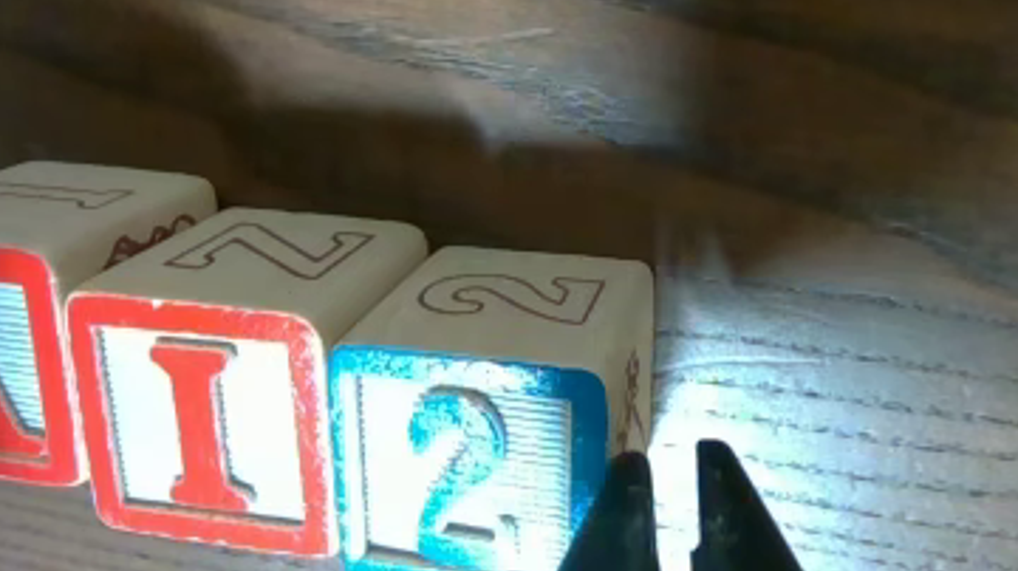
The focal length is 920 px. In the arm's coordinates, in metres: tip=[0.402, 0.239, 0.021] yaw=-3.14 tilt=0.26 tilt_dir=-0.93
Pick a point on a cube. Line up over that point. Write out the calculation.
Cube: at (490, 371)
Going straight down, the gripper lands at: (675, 408)
Error right in the image: about -0.015 m
Error up in the image: about 0.018 m
Image right, in the arm's axes = (cos(yaw), sin(yaw)) = (cos(-3.14), sin(-3.14)) = (-1.000, -0.002)
Image up, in the arm's axes = (-sin(yaw), cos(yaw)) = (0.002, -1.000)
Move = error right * image right + error up * image up = -0.015 * (-1.000, -0.002) + 0.018 * (0.002, -1.000) = (0.015, -0.018) m
Target = tip + move = (0.402, 0.239) + (0.015, -0.018) = (0.417, 0.221) m
Length of the move = sqrt(0.015^2 + (-0.018)^2) = 0.023 m
Lined up already (within 0.02 m)? 0.023 >= 0.02, so no
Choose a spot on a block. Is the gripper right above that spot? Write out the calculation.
Block: at (207, 323)
Going straight down, the gripper lands at: (675, 408)
Error right in the image: about -0.045 m
Error up in the image: about 0.021 m
Image right, in the arm's axes = (cos(yaw), sin(yaw)) = (cos(-3.14), sin(-3.14)) = (-1.000, -0.002)
Image up, in the arm's axes = (-sin(yaw), cos(yaw)) = (0.002, -1.000)
Move = error right * image right + error up * image up = -0.045 * (-1.000, -0.002) + 0.021 * (0.002, -1.000) = (0.045, -0.021) m
Target = tip + move = (0.402, 0.239) + (0.045, -0.021) = (0.447, 0.218) m
Length of the move = sqrt(0.045^2 + (-0.021)^2) = 0.050 m
Lined up (within 0.02 m)? 0.050 >= 0.02, so no
